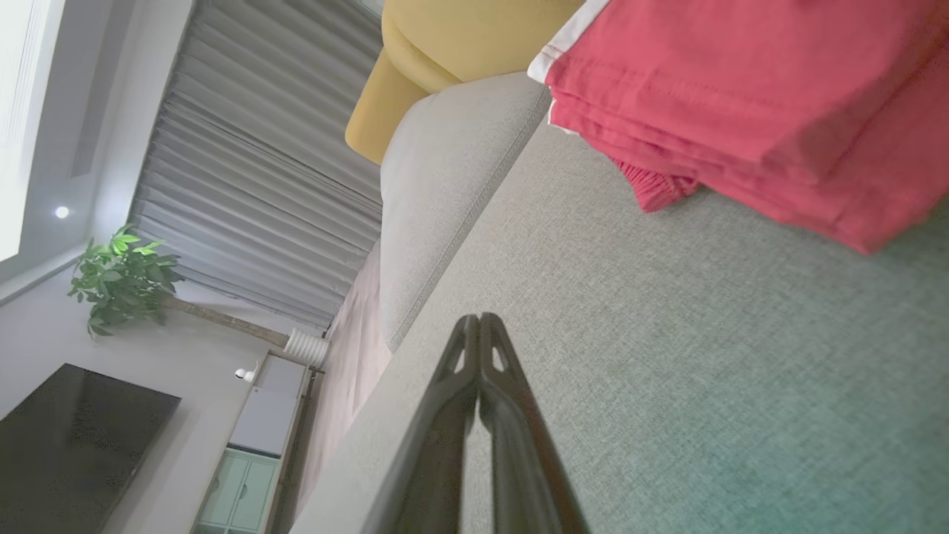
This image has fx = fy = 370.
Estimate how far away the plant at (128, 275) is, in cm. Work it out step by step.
Real size ~ 76.3 cm
Edges: (101, 334), (144, 242)
Apparent size = sqrt((144 - 101)**2 + (334 - 242)**2) = 102 px
Depth = focal length * real size / apparent size = 370 * 76.3 / 102 = 276.8 cm
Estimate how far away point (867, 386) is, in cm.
9.3
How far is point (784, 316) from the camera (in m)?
0.12
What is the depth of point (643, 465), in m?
0.13
